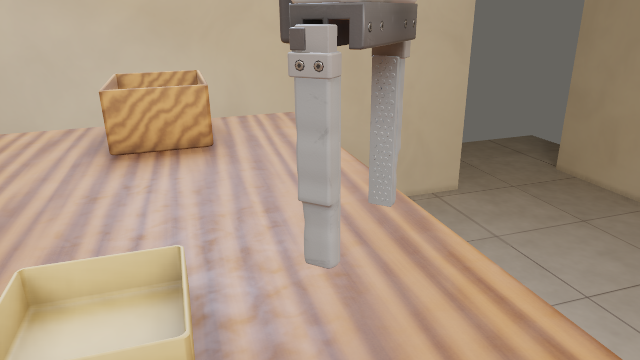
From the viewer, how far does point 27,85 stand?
2198 millimetres

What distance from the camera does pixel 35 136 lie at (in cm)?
115.5

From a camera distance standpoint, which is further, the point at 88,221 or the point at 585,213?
the point at 585,213

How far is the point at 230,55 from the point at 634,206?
8.532 feet

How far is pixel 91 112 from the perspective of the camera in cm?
232.1

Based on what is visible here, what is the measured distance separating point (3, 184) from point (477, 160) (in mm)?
3488

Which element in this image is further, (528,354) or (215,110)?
(215,110)

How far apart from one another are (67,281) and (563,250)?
2422 mm

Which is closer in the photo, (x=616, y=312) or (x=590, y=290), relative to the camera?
(x=616, y=312)

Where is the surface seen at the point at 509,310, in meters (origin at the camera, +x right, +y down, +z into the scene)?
(0.190, 0.131, 0.461)

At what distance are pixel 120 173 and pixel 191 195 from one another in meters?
0.204

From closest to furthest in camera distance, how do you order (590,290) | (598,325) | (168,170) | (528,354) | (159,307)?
(528,354) → (159,307) → (168,170) → (598,325) → (590,290)

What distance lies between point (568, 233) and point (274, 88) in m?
1.810

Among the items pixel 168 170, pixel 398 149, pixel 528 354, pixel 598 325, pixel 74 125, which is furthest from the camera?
pixel 74 125

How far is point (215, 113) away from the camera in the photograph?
8.229 ft

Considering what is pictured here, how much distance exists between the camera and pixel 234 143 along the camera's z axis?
1066mm

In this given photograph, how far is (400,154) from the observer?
294.4cm

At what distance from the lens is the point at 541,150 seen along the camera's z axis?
157.93 inches

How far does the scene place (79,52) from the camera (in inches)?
87.36

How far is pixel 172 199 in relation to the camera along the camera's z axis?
74.9cm

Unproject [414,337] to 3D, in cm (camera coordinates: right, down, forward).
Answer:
(8.7, 14.6, 42.5)

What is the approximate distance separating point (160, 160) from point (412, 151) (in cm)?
222.2

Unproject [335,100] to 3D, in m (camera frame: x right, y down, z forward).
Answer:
(0.007, -0.036, 0.209)
